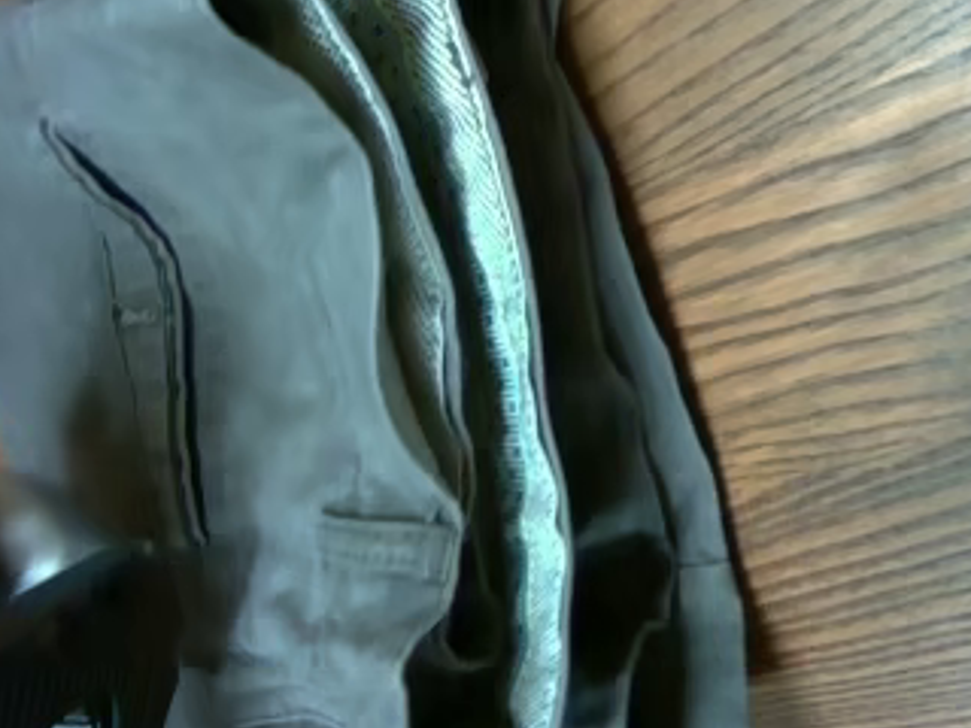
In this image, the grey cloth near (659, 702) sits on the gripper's right.
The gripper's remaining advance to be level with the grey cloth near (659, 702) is 4 in.
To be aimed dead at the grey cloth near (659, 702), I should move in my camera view down.
